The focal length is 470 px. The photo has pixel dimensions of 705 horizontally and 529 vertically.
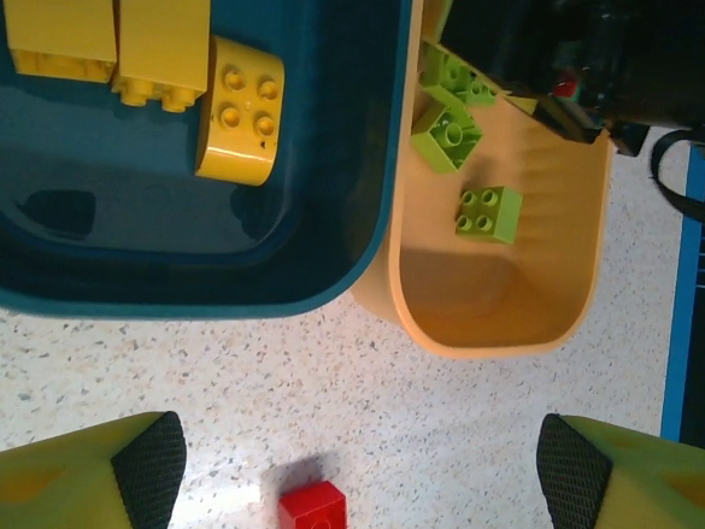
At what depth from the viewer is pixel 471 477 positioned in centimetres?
34.1

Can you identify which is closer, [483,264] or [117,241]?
[117,241]

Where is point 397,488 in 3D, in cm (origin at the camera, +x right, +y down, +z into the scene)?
(2.9, 14.5, 30.2)

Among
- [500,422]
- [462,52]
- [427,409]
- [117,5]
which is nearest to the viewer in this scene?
[117,5]

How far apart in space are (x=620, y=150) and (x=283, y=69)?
0.163 meters

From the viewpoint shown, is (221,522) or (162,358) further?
(221,522)

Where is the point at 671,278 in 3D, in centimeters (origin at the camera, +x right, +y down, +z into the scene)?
(33.4, 1.5, 48.4)

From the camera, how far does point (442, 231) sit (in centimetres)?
30.1

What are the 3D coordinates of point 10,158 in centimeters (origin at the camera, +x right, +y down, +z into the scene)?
(-13.1, -4.1, 17.8)

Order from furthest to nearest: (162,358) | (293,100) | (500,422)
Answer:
(500,422)
(293,100)
(162,358)

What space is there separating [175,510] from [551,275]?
256 mm

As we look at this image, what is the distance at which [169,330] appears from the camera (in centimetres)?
21.8

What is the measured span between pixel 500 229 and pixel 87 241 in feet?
0.719

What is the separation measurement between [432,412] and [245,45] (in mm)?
246

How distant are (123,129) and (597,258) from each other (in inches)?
10.58

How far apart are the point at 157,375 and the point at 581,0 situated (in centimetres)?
22.6

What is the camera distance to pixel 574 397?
40.4 cm

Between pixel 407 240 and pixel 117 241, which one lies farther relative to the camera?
pixel 407 240

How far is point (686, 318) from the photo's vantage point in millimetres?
518

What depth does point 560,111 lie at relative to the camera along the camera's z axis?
0.192m

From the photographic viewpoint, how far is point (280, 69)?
0.214 metres

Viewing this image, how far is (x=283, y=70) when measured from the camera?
0.704 ft

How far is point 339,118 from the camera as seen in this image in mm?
225
